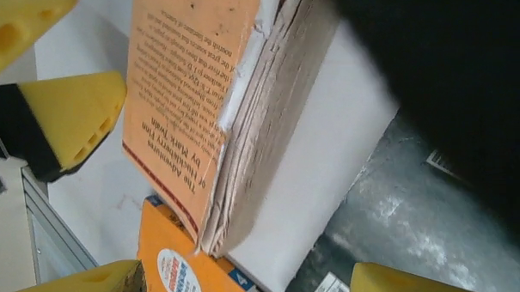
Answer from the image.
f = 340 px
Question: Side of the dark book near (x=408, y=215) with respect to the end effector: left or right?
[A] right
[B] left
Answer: A

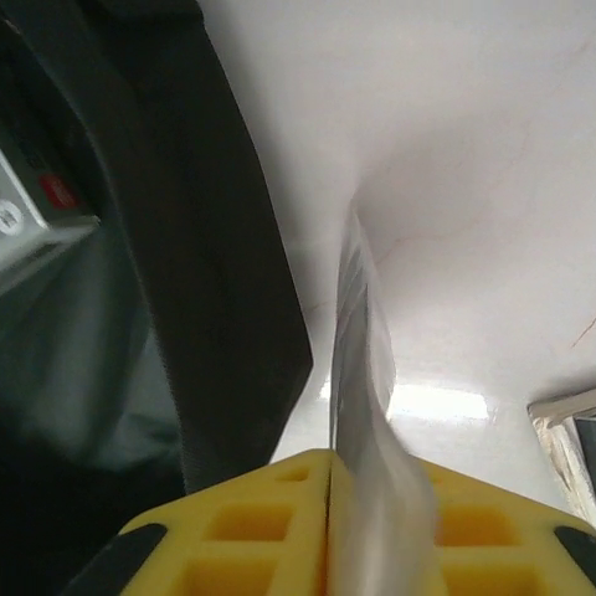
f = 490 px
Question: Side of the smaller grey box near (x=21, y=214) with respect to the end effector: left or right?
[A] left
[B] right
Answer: A

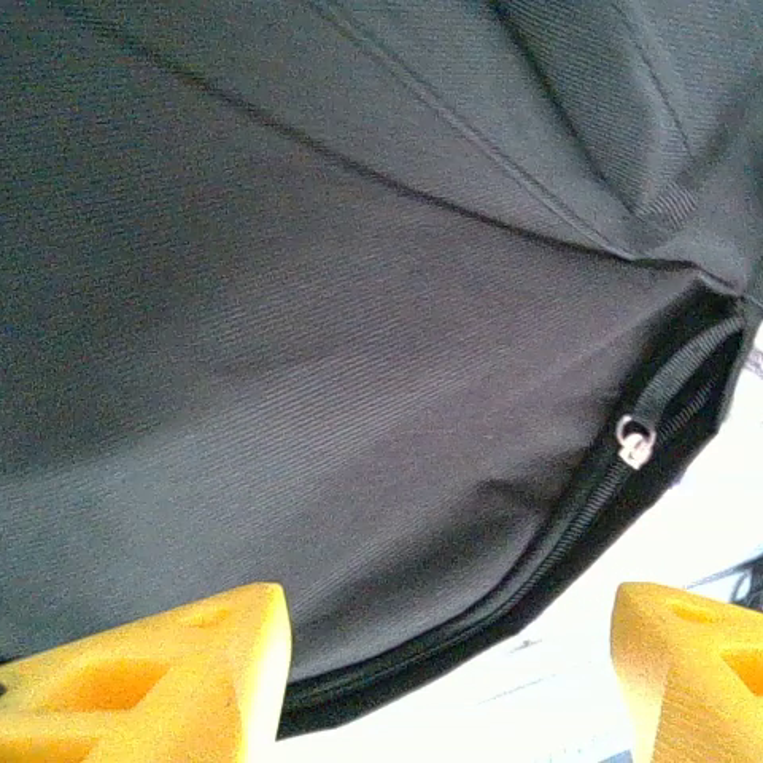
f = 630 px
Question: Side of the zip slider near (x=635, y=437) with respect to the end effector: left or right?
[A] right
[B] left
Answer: A

